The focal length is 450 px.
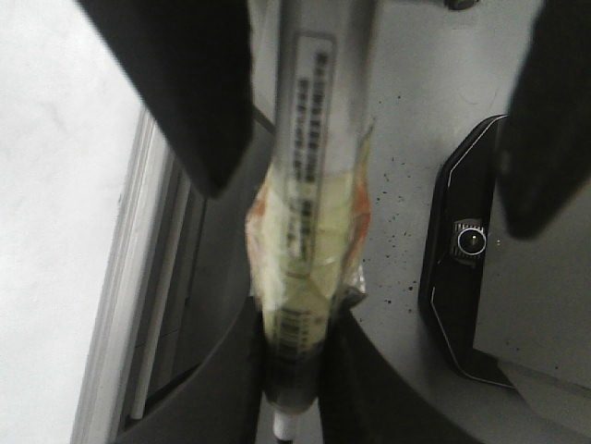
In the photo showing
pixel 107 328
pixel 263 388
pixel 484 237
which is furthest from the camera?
pixel 484 237

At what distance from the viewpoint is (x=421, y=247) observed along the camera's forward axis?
1.005m

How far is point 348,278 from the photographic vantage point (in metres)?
0.088

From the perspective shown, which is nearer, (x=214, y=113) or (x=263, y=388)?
(x=214, y=113)

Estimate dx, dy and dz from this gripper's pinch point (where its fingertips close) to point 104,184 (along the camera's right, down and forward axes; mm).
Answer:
(-97, -43, 117)

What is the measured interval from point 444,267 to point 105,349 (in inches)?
29.34

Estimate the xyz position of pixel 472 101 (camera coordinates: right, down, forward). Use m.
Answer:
(0.389, -0.225, 1.012)

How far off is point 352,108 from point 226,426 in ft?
0.157

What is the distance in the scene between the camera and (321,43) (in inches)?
2.38

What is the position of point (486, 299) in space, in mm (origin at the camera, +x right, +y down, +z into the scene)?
(320, 161, 772)

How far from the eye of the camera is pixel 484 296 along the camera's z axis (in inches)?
30.77

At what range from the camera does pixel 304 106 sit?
6.5 cm

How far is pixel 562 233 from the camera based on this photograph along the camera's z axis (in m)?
0.594

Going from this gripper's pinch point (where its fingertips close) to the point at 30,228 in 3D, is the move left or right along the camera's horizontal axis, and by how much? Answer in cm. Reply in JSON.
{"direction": "left", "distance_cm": 12.2}

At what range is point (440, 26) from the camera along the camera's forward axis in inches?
41.11

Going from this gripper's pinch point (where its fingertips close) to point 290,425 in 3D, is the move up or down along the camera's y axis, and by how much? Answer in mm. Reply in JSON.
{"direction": "down", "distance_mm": 19}

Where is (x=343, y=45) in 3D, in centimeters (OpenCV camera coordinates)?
(0.6, -2.1, 6.1)

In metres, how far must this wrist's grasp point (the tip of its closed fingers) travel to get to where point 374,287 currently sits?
0.932

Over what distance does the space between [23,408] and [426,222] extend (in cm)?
89.4

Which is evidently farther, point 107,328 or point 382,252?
point 382,252

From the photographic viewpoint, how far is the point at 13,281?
0.689 ft

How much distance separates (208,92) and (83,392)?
0.230 metres

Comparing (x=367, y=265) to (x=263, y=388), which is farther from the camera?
(x=367, y=265)

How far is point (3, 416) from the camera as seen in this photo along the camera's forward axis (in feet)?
0.699

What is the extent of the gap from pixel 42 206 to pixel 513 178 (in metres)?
0.210

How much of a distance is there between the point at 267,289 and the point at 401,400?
0.029 m

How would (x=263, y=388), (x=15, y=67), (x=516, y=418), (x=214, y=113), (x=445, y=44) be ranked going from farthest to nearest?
(x=445, y=44) > (x=516, y=418) > (x=15, y=67) > (x=263, y=388) > (x=214, y=113)
